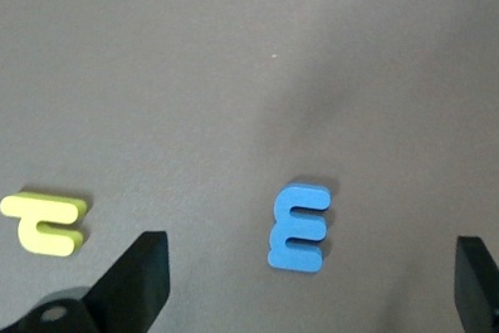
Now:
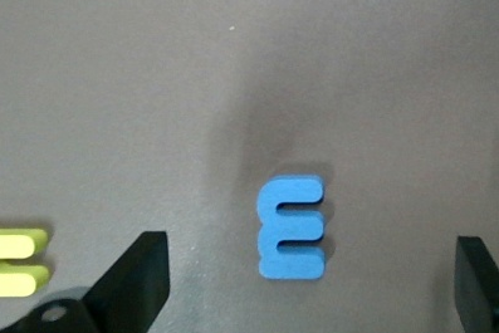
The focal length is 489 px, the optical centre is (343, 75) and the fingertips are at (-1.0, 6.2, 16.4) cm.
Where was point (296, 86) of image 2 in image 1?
[319, 103]
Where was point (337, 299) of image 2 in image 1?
[328, 291]
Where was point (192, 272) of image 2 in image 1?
[209, 255]
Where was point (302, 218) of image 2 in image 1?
[309, 221]
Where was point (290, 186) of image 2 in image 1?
[304, 194]
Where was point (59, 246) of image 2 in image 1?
[95, 218]
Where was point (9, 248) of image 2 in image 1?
[54, 213]
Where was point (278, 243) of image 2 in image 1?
[287, 239]
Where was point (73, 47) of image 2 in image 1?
[135, 50]
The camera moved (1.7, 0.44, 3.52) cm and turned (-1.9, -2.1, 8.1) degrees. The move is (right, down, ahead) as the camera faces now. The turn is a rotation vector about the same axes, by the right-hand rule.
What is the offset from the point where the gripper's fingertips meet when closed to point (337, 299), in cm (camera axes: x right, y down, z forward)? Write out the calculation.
Match in image 1: (328, 291)
Lens distortion: small
With the camera's turn undone = (328, 291) rotated by (1.9, 2.1, -8.1) degrees = (375, 271)
Shift in x = 375 - 337 = 38 px
Pixels from centre = 375 - 343 = 32 px
Depth = (focal length · move right - pixels from centre · move ahead) / shift = (489 · 1.7 - 32 · 3.52) / 38 = (831.3 - 112.64) / 38 = 718.66 / 38 = 18.9 cm
Right of the camera = (x - centre x) · depth / focal length = (337 - 343) · 18.9 / 489 = -0.2 cm
Down from the camera = (y - centre y) · depth / focal length = (299 - 75) · 18.9 / 489 = 8.7 cm
Offset = (right, down, depth) - fingertips = (-0.2, 8.7, 18.9) - (-1.0, 6.2, 16.4) = (0.8, 2.5, 2.5) cm
Would the fingertips close on that exact spot? no
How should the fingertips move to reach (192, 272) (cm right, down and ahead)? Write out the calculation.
Match in image 1: (209, 255)
Lens distortion: small
With the camera's turn undone = (209, 255) rotated by (1.9, 2.1, -8.1) degrees = (254, 251)
Shift in x = 254 - 192 = 62 px
Pixels from centre = 254 - 343 = -89 px
Depth = (focal length · move right - pixels from centre · move ahead) / shift = (489 · 1.7 - (-89) · 3.52) / 62 = (831.3 - (-313.28)) / 62 = 1144.58 / 62 = 18.5 cm
Right of the camera = (x - centre x) · depth / focal length = (192 - 343) · 18.5 / 489 = -5.7 cm
Down from the camera = (y - centre y) · depth / focal length = (272 - 75) · 18.5 / 489 = 7.5 cm
Offset = (right, down, depth) - fingertips = (-5.7, 7.5, 18.5) - (-1.0, 6.2, 16.4) = (-4.7, 1.3, 2.1) cm
Would the fingertips close on that exact spot? no
